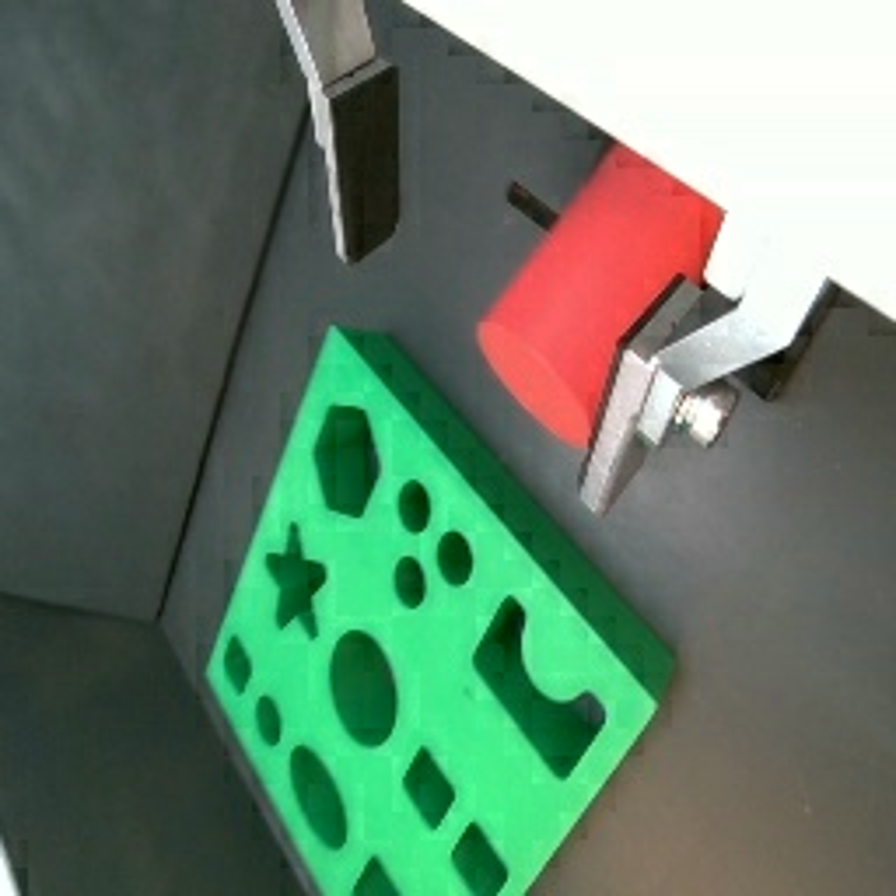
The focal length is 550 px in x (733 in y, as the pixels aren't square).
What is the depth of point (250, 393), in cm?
43.9
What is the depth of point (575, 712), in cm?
29.7
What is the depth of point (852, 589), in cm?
23.4
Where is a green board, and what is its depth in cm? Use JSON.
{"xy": [428, 687], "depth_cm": 29.6}
